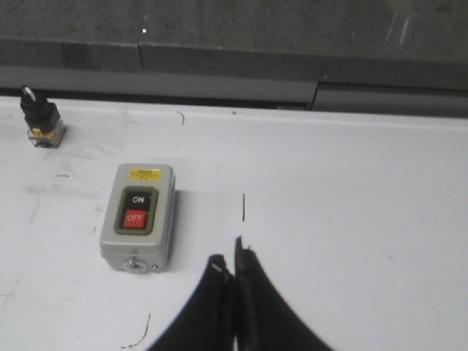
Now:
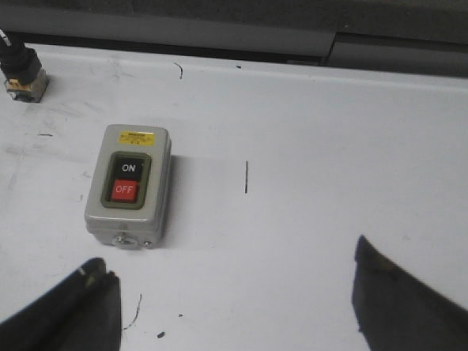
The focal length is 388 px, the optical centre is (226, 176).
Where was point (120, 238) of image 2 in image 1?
[131, 261]
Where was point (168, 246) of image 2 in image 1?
[174, 270]
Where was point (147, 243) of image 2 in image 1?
[154, 266]
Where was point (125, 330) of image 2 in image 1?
[135, 346]
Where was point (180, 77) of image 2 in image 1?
[182, 124]
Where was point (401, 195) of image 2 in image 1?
[383, 221]
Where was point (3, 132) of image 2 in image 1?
[25, 174]
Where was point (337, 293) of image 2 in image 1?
[329, 309]
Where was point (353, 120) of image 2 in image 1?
[337, 156]
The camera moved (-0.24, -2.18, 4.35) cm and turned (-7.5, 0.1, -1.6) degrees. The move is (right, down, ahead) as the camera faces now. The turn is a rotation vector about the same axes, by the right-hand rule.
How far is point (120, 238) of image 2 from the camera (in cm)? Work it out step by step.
Match in image 1: (131, 261)
Lens distortion: small
With the camera's turn undone = (131, 261) rotated by (7.5, -0.1, 1.6) degrees = (131, 206)
Parallax in y = 206 − 238 = -32 px
Pixels from centre = 206 − 176 = 30 px
Depth = (focal length × move down − pixels from centre × move ahead) ÷ parallax = (388 × (-2.18) − 30 × 4.35) ÷ (-32) = (-845.84 − 130.5) ÷ (-32) = -976.34 ÷ (-32) = 30.5 cm
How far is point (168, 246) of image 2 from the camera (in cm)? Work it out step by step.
Match in image 1: (174, 270)
Lens distortion: small
With the camera's turn undone = (174, 270) rotated by (7.5, -0.1, 1.6) degrees = (173, 216)
Parallax in y = 216 − 246 = -30 px
Pixels from centre = 216 − 176 = 40 px
Depth = (focal length × move down − pixels from centre × move ahead) ÷ parallax = (388 × (-2.18) − 40 × 4.35) ÷ (-30) = (-845.84 − 174) ÷ (-30) = -1019.84 ÷ (-30) = 34.0 cm
